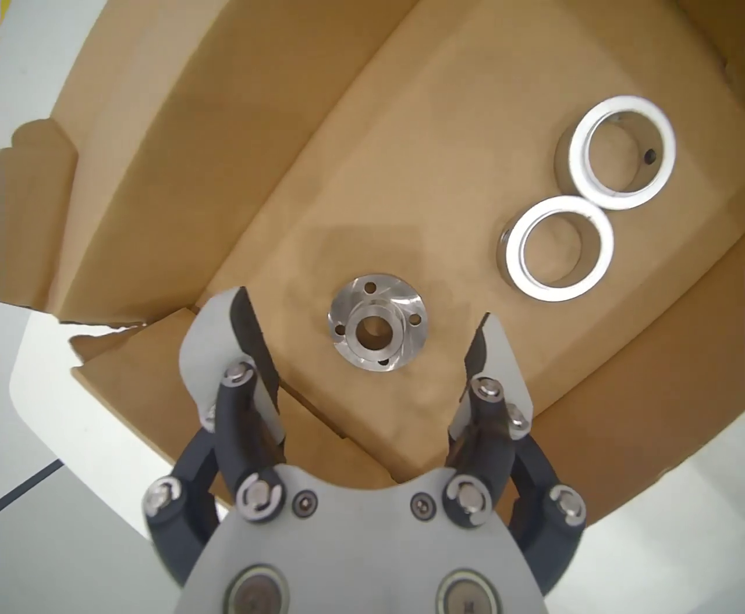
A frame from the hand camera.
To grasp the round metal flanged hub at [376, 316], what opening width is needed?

5.4 centimetres

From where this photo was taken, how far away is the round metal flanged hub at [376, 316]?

15.7 centimetres

